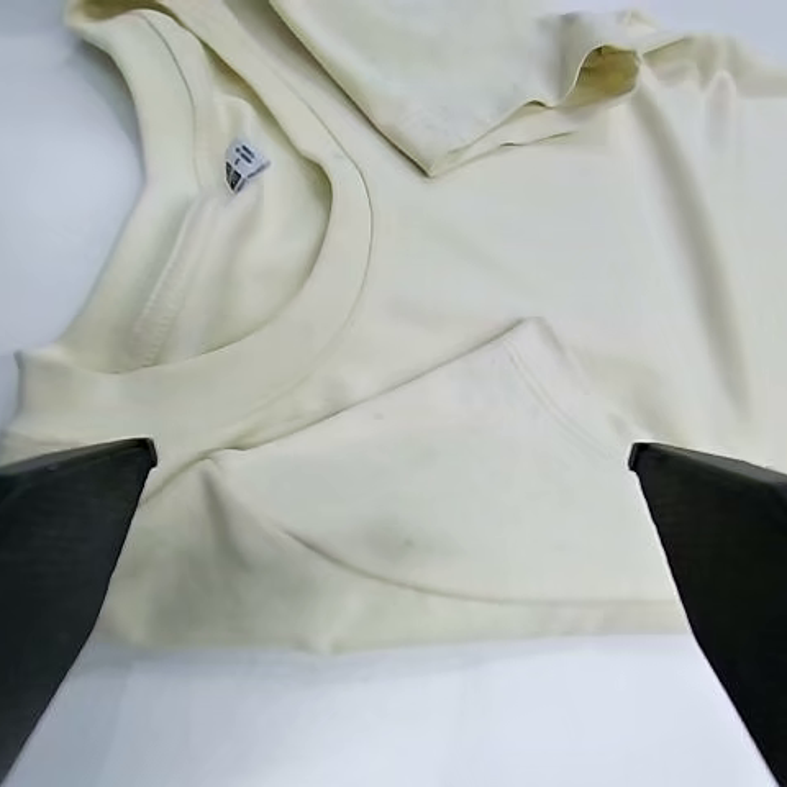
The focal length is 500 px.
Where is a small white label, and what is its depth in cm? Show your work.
Position in the image: (246, 163)
Opposite edges: (227, 177), (255, 149)
Span in the image = sqrt((255 - 227)**2 + (177 - 149)**2) = 40 px
Physical span ~ 1.6 cm
Depth = focal length * physical span / span in the image = 500 * 1.6 / 40 = 20.0 cm
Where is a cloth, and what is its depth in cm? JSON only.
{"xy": [673, 217], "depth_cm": 26.0}
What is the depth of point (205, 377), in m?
0.16
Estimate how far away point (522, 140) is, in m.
0.24
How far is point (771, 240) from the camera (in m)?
0.28
